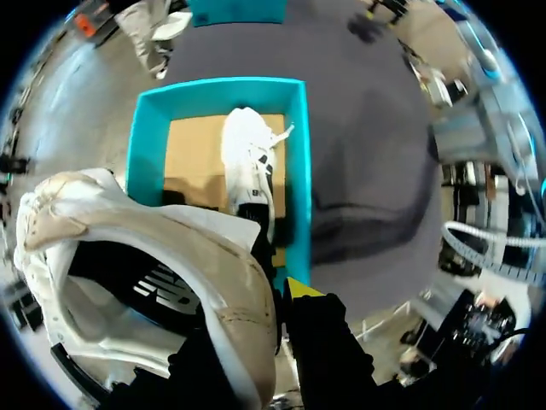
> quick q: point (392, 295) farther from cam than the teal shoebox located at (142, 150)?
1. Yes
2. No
1. Yes
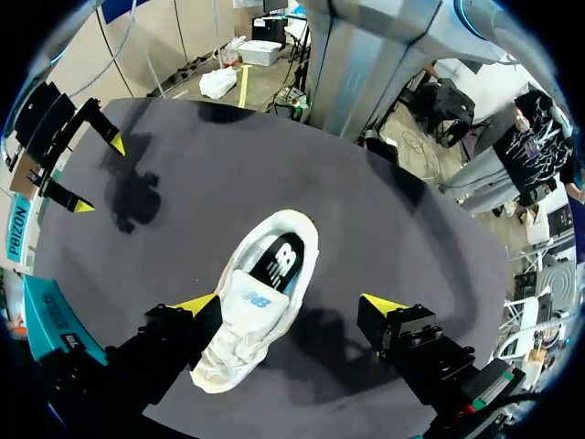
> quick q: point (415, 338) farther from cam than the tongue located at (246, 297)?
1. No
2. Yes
1. No
